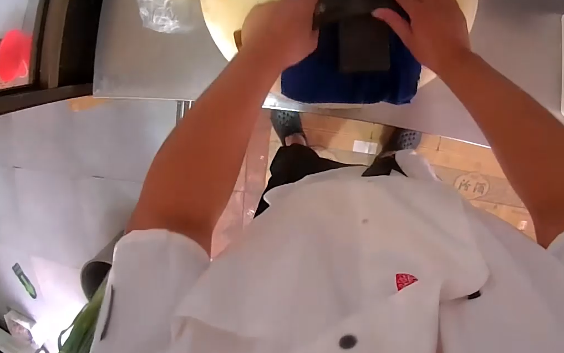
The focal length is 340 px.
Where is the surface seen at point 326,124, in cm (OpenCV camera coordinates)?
(18.1, -21.7, 138.8)

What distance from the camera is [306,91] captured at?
1.699 ft

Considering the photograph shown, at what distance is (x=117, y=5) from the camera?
592 mm

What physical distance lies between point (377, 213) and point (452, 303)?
0.133 metres

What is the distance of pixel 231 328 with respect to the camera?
7.88 inches

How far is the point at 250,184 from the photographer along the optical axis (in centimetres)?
148.1

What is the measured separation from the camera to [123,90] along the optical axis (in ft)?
2.104

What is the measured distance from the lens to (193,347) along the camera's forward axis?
189 millimetres

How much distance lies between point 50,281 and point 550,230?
2.549m

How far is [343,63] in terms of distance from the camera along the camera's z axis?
0.478 metres

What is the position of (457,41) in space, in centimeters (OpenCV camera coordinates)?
(22.5, -19.0, 38.9)

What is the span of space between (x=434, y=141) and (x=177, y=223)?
1389 mm

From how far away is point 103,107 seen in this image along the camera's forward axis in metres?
1.526

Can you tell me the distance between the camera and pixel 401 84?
51.4cm

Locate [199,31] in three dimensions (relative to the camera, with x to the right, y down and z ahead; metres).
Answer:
(-0.165, -0.279, 0.601)
